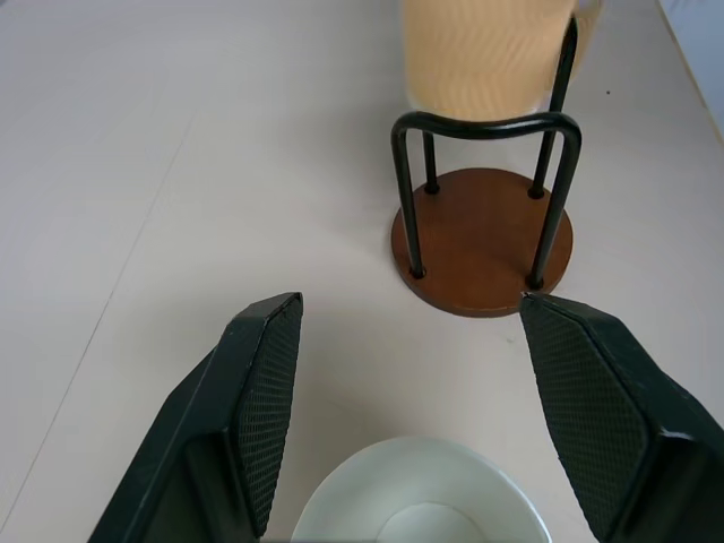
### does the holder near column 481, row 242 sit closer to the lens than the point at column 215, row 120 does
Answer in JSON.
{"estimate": true}

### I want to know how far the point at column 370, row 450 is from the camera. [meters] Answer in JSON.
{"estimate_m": 0.172}

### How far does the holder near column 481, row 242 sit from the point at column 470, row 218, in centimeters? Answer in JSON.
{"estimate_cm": 1.9}

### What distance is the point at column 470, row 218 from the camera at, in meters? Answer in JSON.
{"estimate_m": 0.269}

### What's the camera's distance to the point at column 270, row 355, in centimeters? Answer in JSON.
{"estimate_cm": 7.7}

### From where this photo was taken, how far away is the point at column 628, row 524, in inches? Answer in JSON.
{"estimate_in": 2.6}

